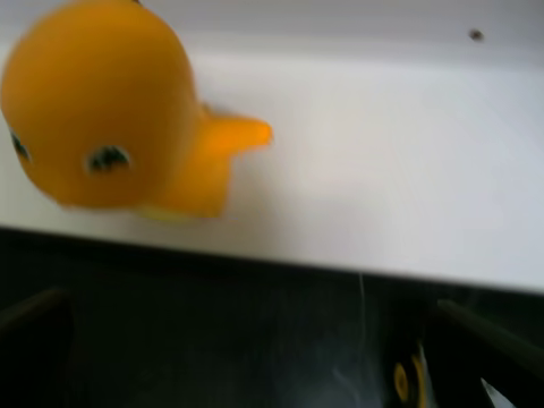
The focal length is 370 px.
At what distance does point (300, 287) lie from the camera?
0.298 m

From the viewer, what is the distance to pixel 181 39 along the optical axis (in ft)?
0.831

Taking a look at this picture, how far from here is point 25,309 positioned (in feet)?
0.256

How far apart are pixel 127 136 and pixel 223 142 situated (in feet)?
0.182

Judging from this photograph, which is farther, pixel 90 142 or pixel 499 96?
pixel 499 96

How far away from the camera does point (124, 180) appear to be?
114 mm

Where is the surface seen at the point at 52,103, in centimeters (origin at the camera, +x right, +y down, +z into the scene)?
(-6.2, -2.9, 9.8)

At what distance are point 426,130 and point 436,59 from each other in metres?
0.053

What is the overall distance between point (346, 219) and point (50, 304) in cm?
16.6

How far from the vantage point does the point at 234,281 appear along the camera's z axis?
298mm

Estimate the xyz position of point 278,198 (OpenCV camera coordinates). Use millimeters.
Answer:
(3, -3, 221)

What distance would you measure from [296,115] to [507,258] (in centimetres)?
14.3

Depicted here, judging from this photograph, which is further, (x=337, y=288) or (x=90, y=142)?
(x=337, y=288)

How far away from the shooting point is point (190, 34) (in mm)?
255

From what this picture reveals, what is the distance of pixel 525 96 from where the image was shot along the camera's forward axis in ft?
0.798

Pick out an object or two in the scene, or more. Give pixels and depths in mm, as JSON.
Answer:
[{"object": "orange duck", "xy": [96, 118], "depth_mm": 102}, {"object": "shelf", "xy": [419, 170], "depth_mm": 228}]

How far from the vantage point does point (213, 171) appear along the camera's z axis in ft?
0.579
